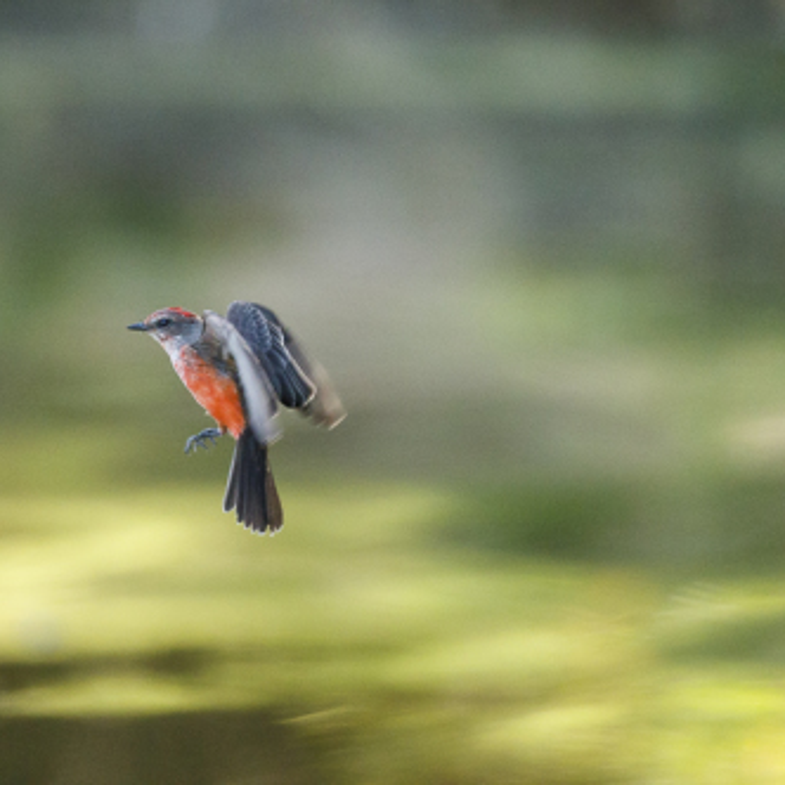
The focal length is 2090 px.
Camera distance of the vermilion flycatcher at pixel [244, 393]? 1.140 meters
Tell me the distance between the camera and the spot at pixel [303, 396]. 1.155 meters
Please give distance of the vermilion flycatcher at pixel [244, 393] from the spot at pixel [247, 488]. 0.060 meters
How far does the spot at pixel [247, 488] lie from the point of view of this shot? 1.170 meters
